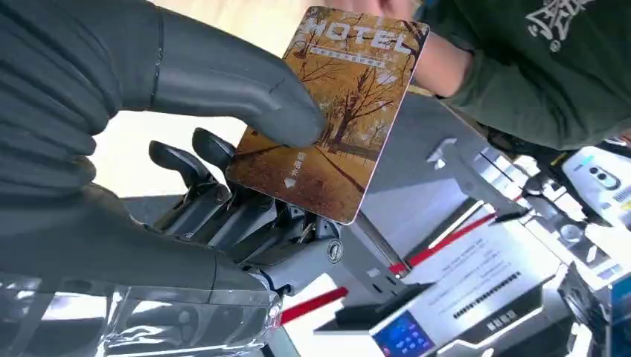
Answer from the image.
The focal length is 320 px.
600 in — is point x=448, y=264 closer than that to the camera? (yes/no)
Yes.
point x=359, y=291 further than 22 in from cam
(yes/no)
Yes.
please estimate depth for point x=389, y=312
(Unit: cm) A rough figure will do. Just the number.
116
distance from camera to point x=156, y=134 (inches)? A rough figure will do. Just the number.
15
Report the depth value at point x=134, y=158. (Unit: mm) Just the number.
387
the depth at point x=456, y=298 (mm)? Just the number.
6046
